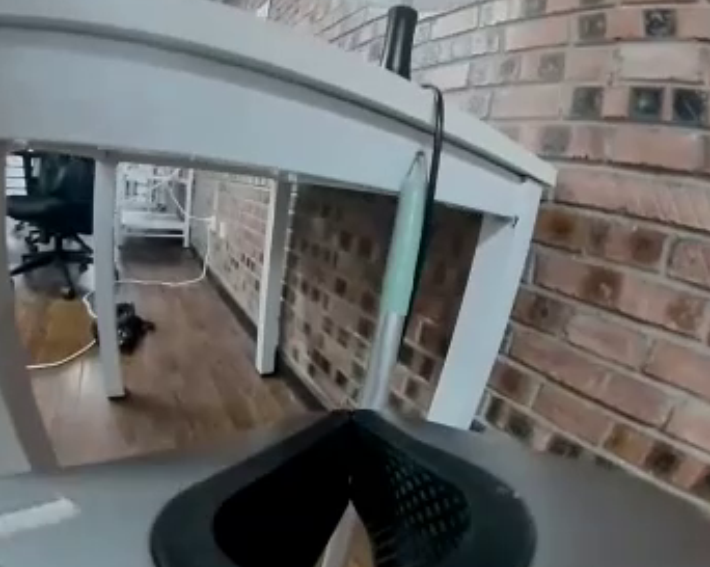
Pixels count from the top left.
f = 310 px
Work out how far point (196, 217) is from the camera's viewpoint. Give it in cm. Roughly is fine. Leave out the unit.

238

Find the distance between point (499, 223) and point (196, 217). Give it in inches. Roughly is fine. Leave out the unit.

100

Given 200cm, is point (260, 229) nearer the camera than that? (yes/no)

Yes

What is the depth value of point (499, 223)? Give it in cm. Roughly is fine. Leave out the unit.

36

